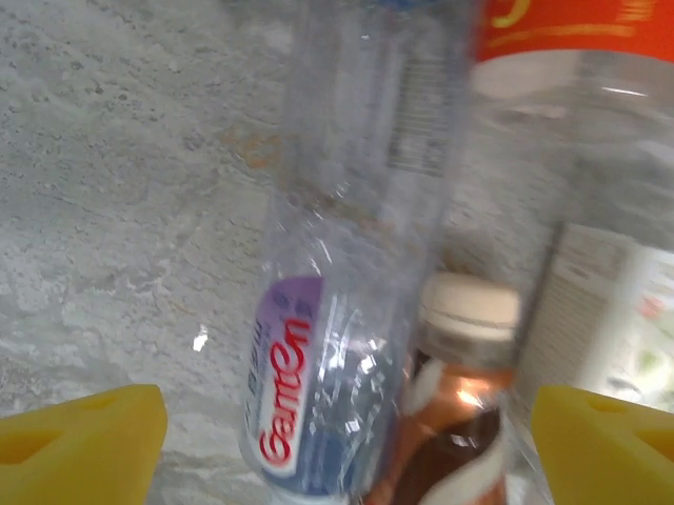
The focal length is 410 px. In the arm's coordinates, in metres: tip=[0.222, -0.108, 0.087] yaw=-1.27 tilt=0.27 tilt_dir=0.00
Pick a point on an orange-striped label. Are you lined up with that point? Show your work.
Orange-striped label: at (637, 26)
Where the gripper would land: (332, 305)
Error right in the picture ≈ 0.064 m
Error up in the picture ≈ 0.084 m
Picture right, in the arm's axes = (cos(yaw), sin(yaw)) = (cos(-1.27), sin(-1.27)) = (0.296, -0.955)
Picture up, in the arm's axes = (-sin(yaw), cos(yaw)) = (0.955, 0.296)
Move = error right × picture right + error up × picture up = 0.064 × (0.296, -0.955) + 0.084 × (0.955, 0.296) = (0.099, -0.036) m
New position = tip + move = (0.222, -0.108) + (0.099, -0.036) = (0.321, -0.144) m
Distance to move = √(0.099² + (-0.036)²) = 0.105 m
Lined up (within 0.02 m)? 0.105 ≥ 0.02, so no
